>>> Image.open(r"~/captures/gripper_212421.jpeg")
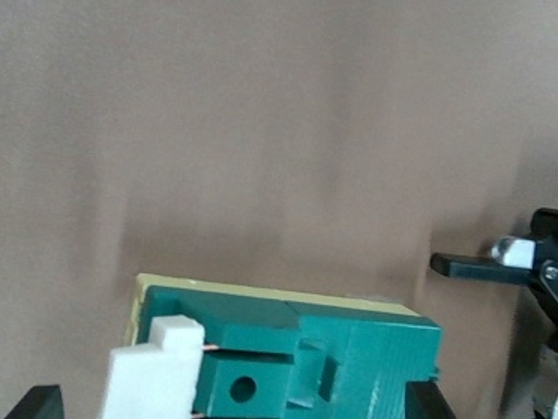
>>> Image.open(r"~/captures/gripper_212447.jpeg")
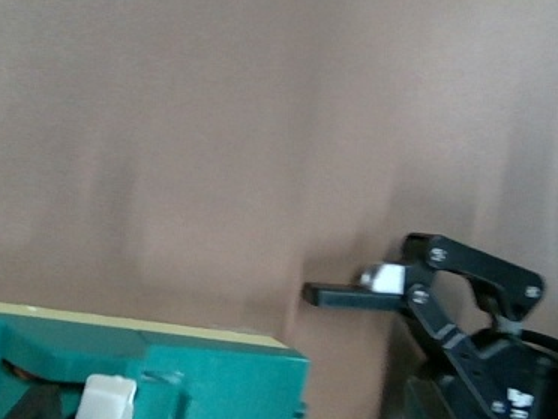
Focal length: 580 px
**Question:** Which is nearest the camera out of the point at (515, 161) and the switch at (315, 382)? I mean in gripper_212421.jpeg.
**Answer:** switch at (315, 382)

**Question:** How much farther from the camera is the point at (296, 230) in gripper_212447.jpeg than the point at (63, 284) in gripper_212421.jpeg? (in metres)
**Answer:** 0.046

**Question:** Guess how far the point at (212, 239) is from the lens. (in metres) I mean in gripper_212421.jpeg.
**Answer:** 0.220

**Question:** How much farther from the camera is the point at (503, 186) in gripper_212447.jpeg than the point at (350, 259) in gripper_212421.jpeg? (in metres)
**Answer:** 0.072

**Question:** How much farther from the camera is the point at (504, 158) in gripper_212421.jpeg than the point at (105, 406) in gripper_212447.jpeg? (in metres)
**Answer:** 0.129

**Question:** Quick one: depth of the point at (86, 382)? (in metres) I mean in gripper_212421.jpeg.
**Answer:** 0.209

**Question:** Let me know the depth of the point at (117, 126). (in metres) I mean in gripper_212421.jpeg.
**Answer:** 0.201

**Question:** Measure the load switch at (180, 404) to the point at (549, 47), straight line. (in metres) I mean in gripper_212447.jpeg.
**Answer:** 0.281

